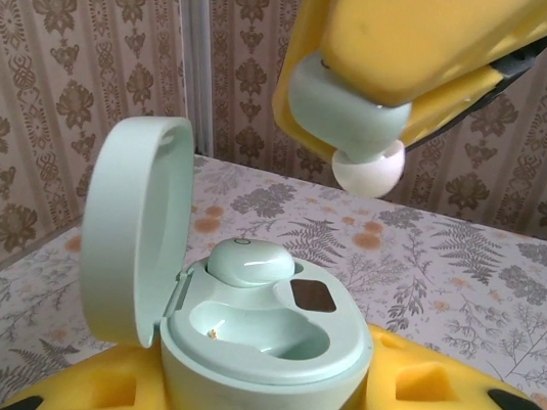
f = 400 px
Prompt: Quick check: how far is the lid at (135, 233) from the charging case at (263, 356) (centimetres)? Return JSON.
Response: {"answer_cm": 2.7}

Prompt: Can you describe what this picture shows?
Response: A yellow gripper holds a mint green earbud above an open charging case that has another earbud in it, with a plant-patterned surface and patterned wallpaper behind.

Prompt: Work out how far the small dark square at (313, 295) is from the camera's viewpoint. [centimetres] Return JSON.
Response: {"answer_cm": 8.4}

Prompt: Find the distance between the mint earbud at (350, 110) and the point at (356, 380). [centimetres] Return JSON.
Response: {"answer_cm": 4.2}

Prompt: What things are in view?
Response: Earbuds, open charging case, yellow gripper, patterned surface, wallpaper

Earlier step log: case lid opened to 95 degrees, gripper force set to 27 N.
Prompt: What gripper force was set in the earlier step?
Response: 27 N

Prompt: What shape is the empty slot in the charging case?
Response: A rounded, elongated hollow

